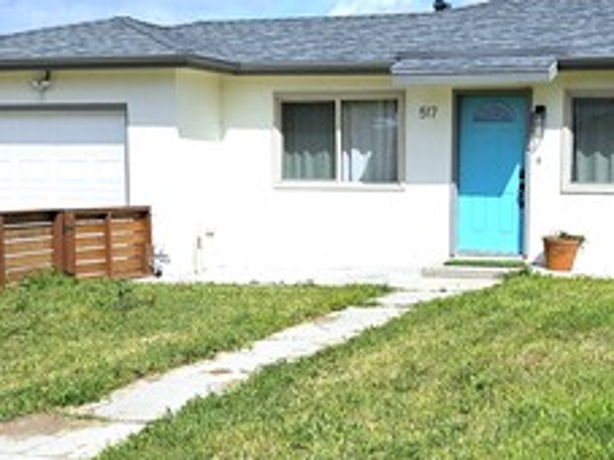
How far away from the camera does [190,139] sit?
49.2 feet

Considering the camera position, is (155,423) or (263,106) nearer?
(155,423)

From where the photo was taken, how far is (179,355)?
8.48 m

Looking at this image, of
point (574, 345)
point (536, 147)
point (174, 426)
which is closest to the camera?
point (174, 426)

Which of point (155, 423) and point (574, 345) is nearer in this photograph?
point (155, 423)

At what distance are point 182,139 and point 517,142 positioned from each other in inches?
175

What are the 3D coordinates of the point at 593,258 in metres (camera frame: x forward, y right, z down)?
(13.76, 3.71, 0.36)

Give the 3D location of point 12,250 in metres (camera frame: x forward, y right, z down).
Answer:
(12.39, -3.21, 0.24)

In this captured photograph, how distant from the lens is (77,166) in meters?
15.3

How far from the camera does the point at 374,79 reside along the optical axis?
48.5ft

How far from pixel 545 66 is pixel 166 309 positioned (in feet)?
18.4

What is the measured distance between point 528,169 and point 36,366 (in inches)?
306

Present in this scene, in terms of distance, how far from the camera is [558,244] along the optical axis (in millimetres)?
13414

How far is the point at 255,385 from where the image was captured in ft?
23.7

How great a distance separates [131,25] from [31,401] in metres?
10.6

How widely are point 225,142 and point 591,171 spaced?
204 inches

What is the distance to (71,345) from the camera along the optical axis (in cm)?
911

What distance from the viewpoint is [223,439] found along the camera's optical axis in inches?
228

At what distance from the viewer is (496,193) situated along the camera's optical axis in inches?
567

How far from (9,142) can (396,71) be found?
5.53 metres

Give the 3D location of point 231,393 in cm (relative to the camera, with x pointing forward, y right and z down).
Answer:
(700, -47, 105)

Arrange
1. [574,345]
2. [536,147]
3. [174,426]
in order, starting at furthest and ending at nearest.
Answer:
[536,147] → [574,345] → [174,426]

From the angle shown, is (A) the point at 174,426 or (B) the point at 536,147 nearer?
(A) the point at 174,426
